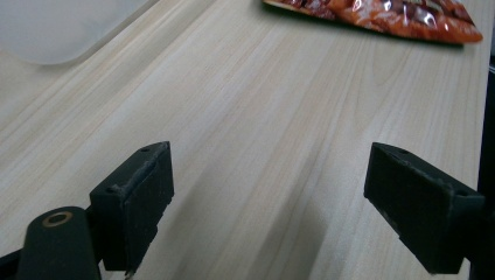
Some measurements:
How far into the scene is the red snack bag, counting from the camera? 18 cm.
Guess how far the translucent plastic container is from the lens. 15 cm.
